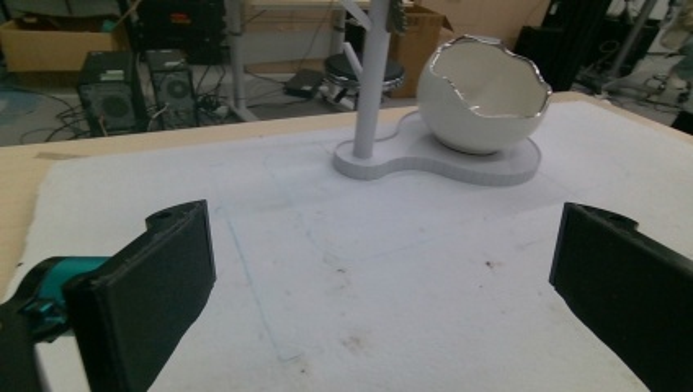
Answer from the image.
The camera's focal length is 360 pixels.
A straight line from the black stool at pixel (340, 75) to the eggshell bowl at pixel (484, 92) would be 910 mm long.
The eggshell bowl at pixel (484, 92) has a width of 127 mm.
